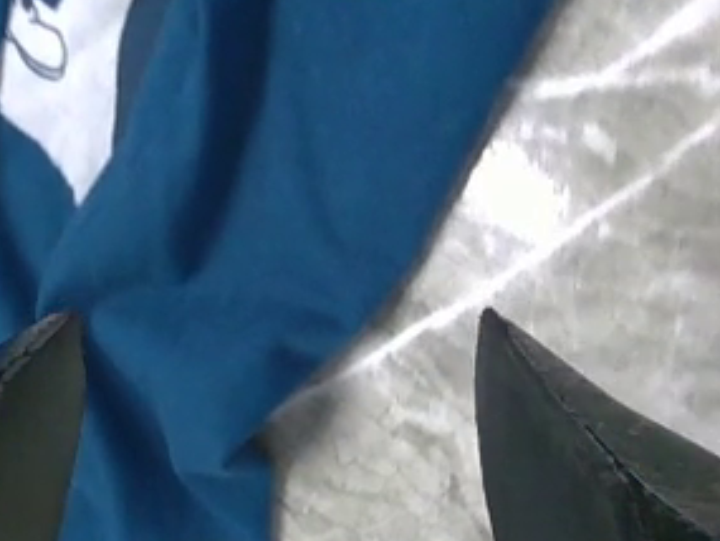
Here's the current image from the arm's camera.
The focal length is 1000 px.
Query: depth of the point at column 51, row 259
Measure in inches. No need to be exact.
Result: Estimated at 11 inches.
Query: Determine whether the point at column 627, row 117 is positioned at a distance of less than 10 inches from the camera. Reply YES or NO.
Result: YES
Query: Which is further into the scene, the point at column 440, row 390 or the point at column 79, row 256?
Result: The point at column 79, row 256 is the more distant one.
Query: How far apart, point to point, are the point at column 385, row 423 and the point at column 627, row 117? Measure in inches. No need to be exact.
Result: 4 inches or so.
